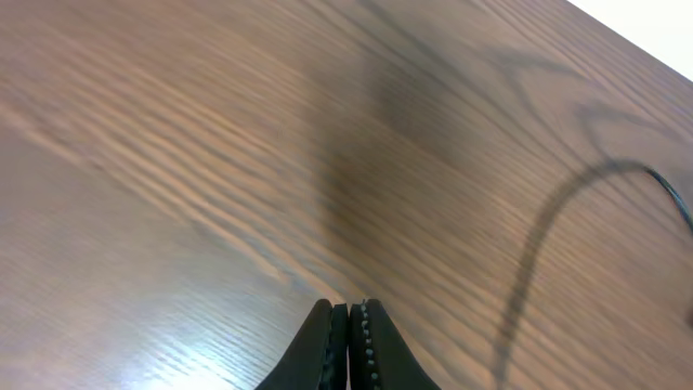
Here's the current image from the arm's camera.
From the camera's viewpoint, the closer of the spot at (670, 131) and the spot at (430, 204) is the spot at (430, 204).
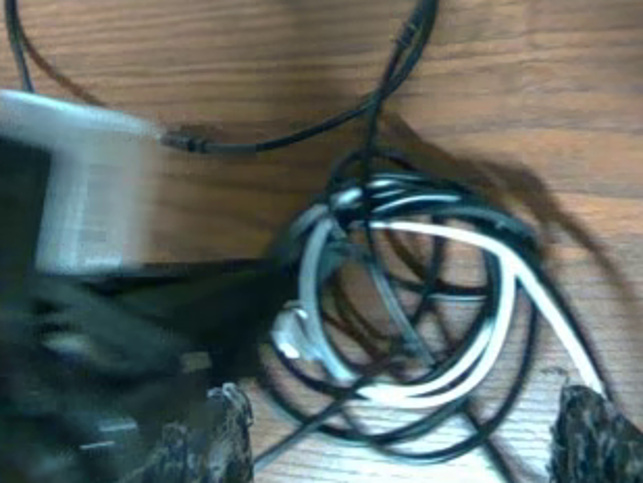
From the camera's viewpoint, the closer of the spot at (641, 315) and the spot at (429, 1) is the spot at (641, 315).
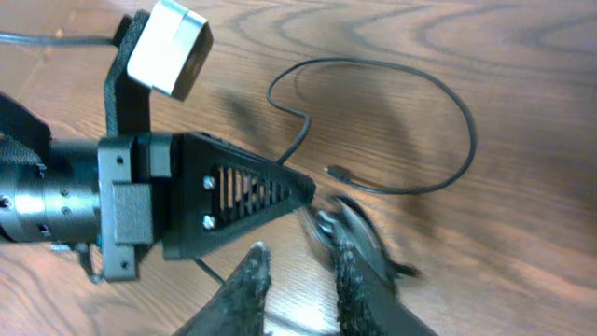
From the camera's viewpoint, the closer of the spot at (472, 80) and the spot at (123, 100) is the spot at (123, 100).
